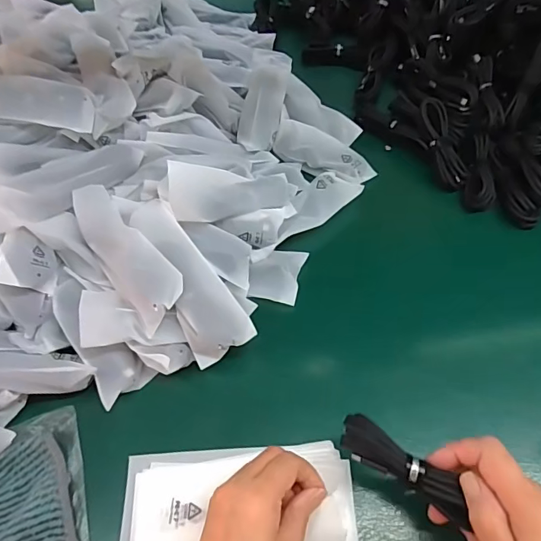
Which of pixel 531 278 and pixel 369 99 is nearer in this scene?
pixel 531 278

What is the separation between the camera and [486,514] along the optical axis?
0.26 m

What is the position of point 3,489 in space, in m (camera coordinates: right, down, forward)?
(-0.223, 0.183, 0.369)

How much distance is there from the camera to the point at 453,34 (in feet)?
1.87

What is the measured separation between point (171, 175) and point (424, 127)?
0.31m

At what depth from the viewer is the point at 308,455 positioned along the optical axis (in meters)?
0.35

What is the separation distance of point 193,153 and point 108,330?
206 millimetres

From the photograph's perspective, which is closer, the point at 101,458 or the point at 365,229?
the point at 101,458

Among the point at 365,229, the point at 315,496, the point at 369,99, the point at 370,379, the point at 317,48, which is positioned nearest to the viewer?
the point at 315,496

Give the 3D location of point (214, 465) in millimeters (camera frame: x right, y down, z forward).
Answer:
(-47, 166, 375)

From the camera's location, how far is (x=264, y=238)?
45.4cm

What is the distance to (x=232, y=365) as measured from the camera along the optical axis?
1.408 ft

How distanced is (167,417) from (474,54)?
566 mm

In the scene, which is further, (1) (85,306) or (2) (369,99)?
(2) (369,99)

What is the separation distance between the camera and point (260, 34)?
64.3 centimetres

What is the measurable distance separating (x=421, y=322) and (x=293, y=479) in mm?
195

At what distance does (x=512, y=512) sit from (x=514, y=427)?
0.13 metres

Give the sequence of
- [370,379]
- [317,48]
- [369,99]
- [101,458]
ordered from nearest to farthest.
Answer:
[101,458]
[370,379]
[369,99]
[317,48]

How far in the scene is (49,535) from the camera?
34.6 cm

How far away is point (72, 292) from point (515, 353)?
41.5 cm

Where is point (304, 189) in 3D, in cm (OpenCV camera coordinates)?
(3.8, -9.1, 49.7)

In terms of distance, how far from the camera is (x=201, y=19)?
2.190ft

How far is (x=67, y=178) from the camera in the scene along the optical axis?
1.389 ft
